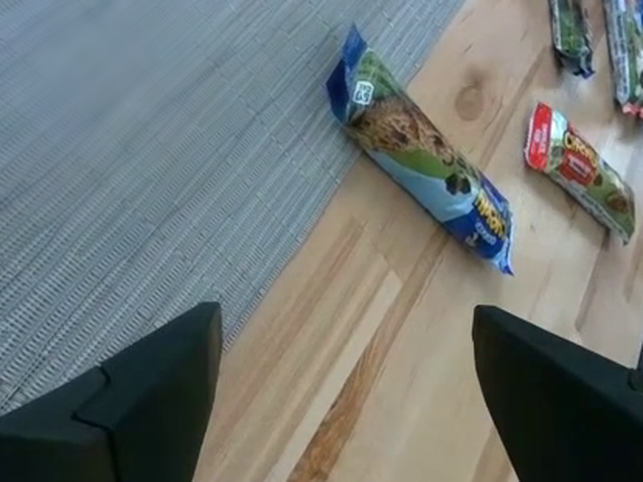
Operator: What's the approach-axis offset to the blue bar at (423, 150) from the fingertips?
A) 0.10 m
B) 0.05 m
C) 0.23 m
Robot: A
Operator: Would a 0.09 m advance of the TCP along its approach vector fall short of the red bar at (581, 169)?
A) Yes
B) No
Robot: A
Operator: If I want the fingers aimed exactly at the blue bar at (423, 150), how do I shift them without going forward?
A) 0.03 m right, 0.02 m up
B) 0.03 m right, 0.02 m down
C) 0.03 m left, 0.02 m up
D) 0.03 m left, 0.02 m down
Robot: A
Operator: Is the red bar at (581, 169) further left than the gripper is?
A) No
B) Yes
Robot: A
